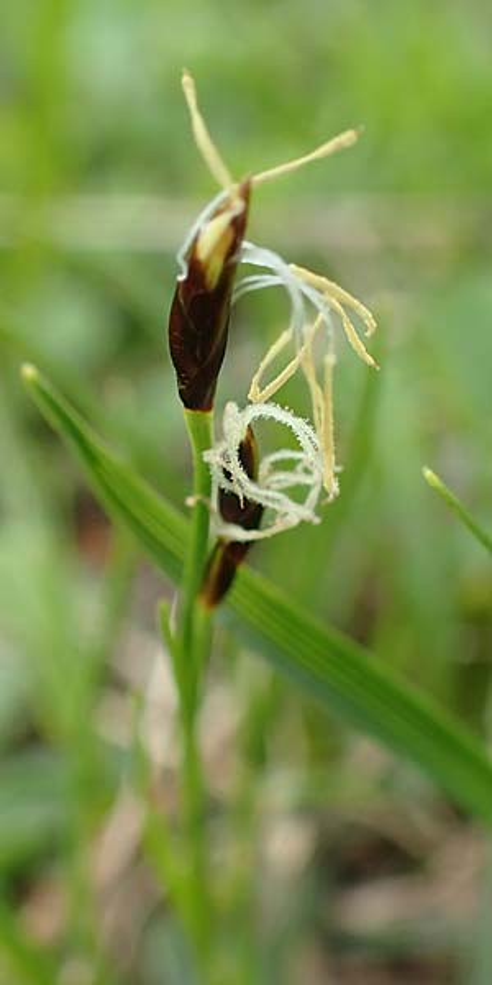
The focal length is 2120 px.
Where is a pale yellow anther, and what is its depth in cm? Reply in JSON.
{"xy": [322, 406], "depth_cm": 8.8}
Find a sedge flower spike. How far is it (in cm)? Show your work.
Position in the image: (307, 343)
Edges: (184, 73), (223, 595)
Apparent size = √((223 - 184)² + (595 - 73)²) = 523 px
Actual size ≈ 2.2 cm
Depth = focal length × actual size / apparent size = 2120 × 2.2 / 523 = 8.9 cm
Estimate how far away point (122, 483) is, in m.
0.103
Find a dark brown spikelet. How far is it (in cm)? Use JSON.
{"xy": [207, 301], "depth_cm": 8.8}
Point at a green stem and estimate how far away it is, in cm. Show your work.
Position in the image: (187, 687)
Edges: (192, 411), (207, 972)
Apparent size = √((207 - 192)² + (972 - 411)²) = 561 px
Actual size ≈ 2.8 cm
Depth = focal length × actual size / apparent size = 2120 × 2.8 / 561 = 10.6 cm
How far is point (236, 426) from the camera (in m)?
0.091
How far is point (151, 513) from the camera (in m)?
0.103
